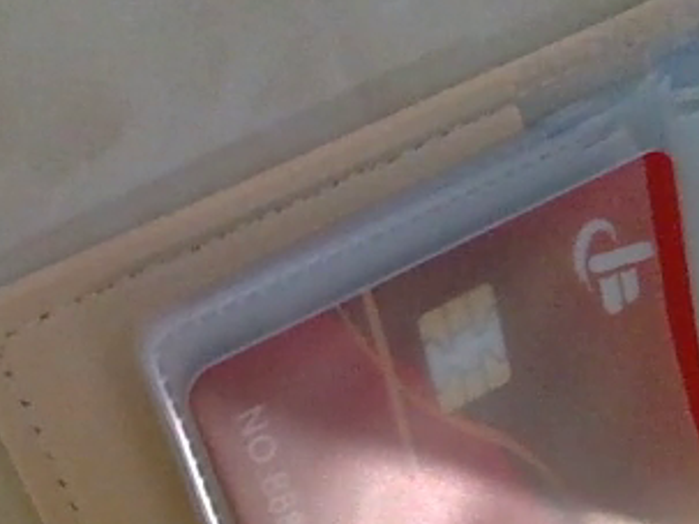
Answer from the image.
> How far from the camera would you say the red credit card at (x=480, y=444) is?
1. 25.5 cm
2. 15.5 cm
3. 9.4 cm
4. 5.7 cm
3. 9.4 cm
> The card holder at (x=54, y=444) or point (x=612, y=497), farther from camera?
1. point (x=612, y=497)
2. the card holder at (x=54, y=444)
1. point (x=612, y=497)
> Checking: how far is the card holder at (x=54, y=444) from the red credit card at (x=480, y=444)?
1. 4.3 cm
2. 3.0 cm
1. 4.3 cm
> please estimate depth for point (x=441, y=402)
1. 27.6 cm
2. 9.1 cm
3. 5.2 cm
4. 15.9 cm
2. 9.1 cm
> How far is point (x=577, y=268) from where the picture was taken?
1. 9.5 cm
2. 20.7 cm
1. 9.5 cm
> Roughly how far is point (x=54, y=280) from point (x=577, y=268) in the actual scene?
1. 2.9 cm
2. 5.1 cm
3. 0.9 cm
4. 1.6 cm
2. 5.1 cm
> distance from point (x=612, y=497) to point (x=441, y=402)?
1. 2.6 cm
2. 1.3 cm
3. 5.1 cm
1. 2.6 cm
